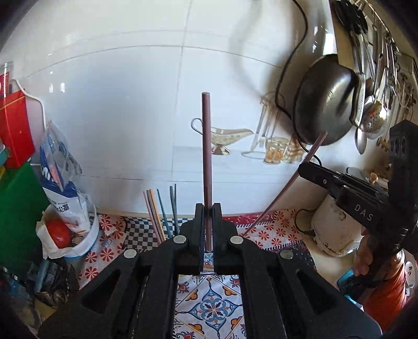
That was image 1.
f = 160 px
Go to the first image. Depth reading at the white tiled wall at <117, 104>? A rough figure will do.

25 centimeters.

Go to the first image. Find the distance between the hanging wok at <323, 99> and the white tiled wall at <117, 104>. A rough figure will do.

39 centimeters.

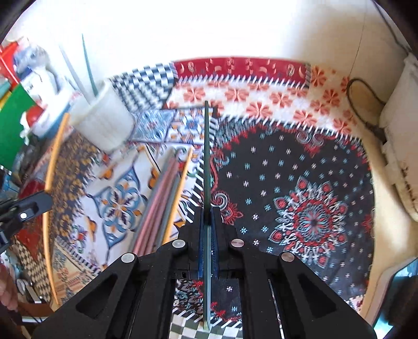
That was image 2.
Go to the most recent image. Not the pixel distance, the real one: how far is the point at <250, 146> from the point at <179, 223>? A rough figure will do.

13 centimeters.

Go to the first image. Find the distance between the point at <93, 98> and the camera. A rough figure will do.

23 centimeters.

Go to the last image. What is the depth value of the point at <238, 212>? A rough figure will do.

16 centimeters.

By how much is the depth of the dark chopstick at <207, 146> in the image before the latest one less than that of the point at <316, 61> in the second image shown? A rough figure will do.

5 centimeters.

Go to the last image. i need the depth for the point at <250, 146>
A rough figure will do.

19 centimeters.

